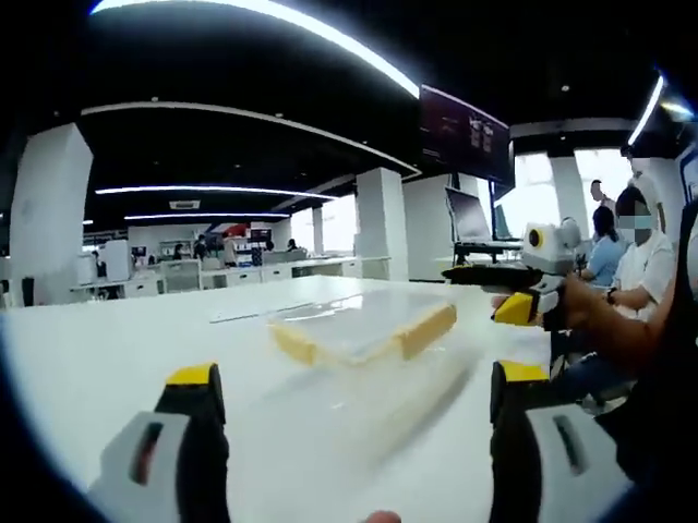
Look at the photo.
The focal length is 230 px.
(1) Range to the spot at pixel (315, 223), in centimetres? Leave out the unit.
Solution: 579.0
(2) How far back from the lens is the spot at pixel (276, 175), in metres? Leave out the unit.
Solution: 4.608
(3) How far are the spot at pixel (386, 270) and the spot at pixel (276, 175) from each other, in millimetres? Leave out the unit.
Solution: 3108
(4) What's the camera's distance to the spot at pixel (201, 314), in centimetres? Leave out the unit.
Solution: 50.3
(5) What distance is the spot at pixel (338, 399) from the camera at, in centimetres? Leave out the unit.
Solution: 19.9
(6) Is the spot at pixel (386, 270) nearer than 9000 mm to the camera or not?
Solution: Yes.
